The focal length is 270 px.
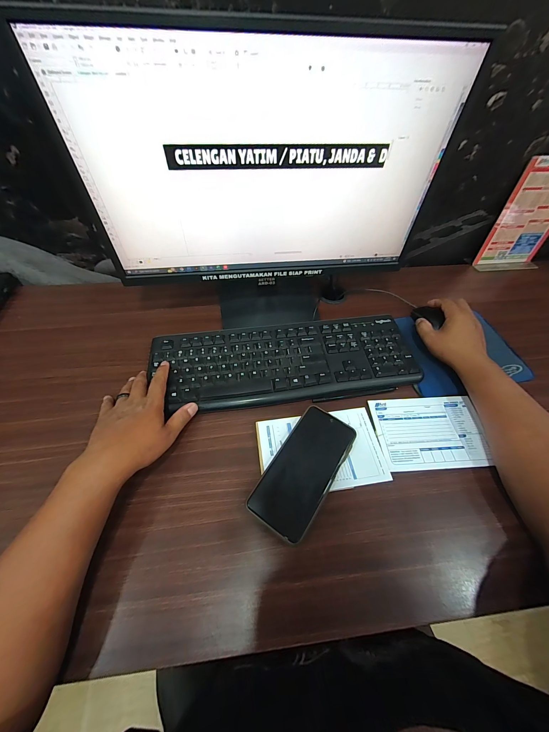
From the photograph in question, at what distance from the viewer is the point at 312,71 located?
0.964 ft

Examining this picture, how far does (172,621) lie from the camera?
10.73 inches

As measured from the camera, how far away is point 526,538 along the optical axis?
31.6 cm

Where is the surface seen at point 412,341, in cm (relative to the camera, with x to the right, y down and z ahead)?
(25.6, -4.5, 50.1)

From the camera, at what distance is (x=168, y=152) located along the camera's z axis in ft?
1.089

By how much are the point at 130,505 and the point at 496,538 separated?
1.466ft

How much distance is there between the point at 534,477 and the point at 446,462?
8.7 cm

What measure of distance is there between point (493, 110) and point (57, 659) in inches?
35.46

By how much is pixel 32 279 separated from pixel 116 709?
45.04 inches

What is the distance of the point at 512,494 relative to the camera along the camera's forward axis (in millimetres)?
335

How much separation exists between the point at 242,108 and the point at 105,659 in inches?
23.23

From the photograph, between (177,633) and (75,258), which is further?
(75,258)

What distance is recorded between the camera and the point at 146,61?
272mm

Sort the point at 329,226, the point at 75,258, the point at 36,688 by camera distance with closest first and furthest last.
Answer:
1. the point at 36,688
2. the point at 329,226
3. the point at 75,258

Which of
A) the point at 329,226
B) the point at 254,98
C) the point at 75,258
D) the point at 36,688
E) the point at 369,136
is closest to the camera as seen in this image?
the point at 36,688

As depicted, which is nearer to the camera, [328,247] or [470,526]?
[470,526]

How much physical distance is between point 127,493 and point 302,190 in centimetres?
48.6

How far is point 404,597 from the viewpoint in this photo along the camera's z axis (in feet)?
0.948

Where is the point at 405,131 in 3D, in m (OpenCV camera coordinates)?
(0.169, -0.302, 0.347)

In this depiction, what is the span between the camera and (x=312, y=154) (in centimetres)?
35.3

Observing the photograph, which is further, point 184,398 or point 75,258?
point 75,258

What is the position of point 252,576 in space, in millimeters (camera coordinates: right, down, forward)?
(-23, 229, 293)

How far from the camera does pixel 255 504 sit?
324 millimetres
